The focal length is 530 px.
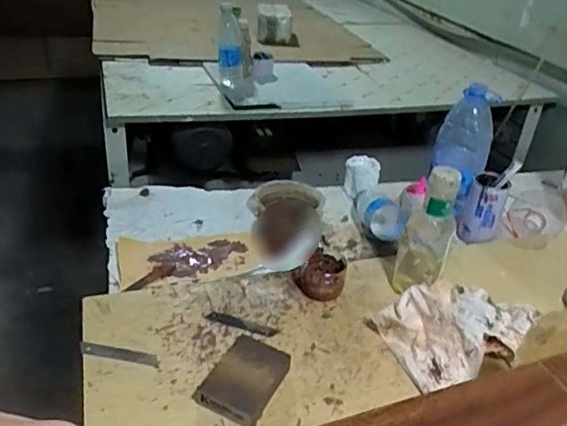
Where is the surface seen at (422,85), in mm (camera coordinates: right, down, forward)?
(424, -389, 1624)

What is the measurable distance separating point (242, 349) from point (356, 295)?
8.40 inches

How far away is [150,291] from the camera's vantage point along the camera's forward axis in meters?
0.76

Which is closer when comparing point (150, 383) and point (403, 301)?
point (150, 383)

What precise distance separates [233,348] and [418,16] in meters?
2.24

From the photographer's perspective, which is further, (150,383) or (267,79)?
(267,79)

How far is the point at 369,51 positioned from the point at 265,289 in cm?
138.6

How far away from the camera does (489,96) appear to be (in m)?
0.95

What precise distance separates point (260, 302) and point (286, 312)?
40 millimetres

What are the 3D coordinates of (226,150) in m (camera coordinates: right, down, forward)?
(-0.152, -0.167, 1.431)

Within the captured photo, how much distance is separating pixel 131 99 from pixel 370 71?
0.83m

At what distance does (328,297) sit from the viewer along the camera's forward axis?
2.500 ft

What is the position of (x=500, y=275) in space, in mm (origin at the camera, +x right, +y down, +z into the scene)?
(357, 103, 870)

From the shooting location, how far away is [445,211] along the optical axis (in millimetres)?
716

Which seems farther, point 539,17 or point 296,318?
point 539,17

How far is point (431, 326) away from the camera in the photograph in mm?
686

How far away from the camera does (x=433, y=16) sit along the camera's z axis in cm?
237.8

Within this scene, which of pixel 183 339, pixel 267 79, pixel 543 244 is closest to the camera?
pixel 183 339

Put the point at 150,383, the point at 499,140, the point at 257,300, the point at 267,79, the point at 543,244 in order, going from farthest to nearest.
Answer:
the point at 499,140, the point at 267,79, the point at 543,244, the point at 257,300, the point at 150,383

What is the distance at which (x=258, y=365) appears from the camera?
63.0cm

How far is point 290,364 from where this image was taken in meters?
0.65

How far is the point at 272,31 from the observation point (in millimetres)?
1799

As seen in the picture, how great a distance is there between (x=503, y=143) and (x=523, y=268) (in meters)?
0.95
